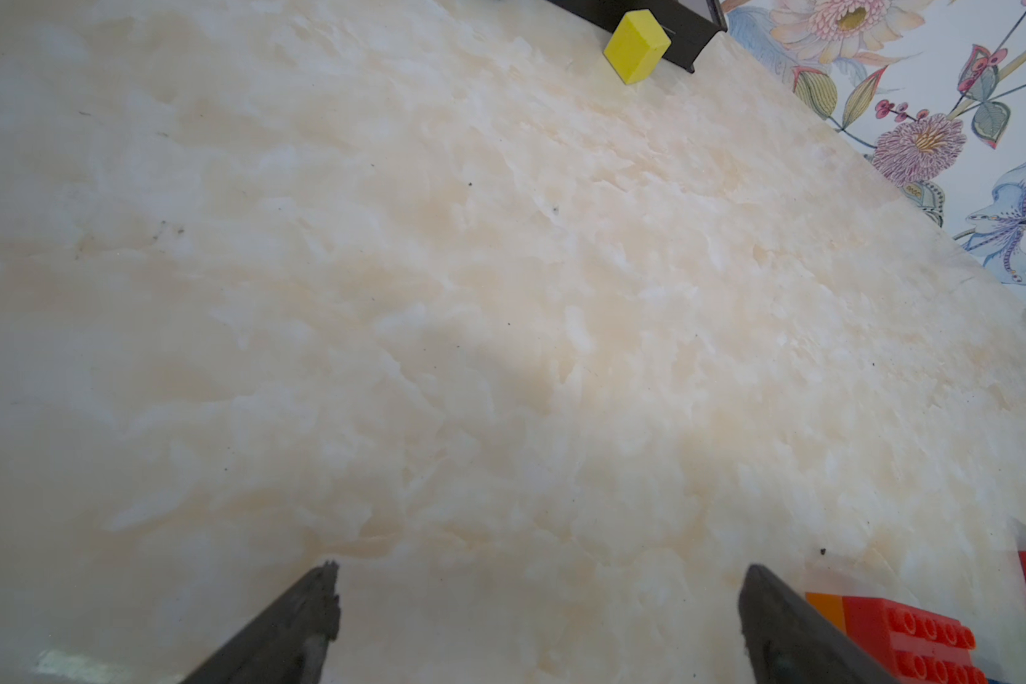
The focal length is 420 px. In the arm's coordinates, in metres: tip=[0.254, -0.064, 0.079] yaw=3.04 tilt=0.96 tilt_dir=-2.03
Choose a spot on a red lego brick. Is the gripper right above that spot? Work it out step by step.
Red lego brick: pixel (917, 641)
Going straight down, the gripper lands at: (457, 575)
Gap right in the image ≈ 0.210 m
Gap up in the image ≈ -0.030 m
Image right, in the arm's axes = (cos(yaw), sin(yaw)) = (cos(3.04), sin(3.04)) = (-0.995, 0.101)
Image up, in the arm's axes = (-sin(yaw), cos(yaw)) = (-0.101, -0.995)
Move = gap right · image right + gap up · image up = 0.210 · (-0.995, 0.101) + (-0.030) · (-0.101, -0.995) = (-0.206, 0.051) m
Goal = tip + move = (0.254, -0.064) + (-0.206, 0.051) = (0.048, -0.013) m
Length of the move = √((-0.206)² + 0.051²) = 0.212 m
Lined up (within 0.02 m)? 0.212 ≥ 0.02, so no
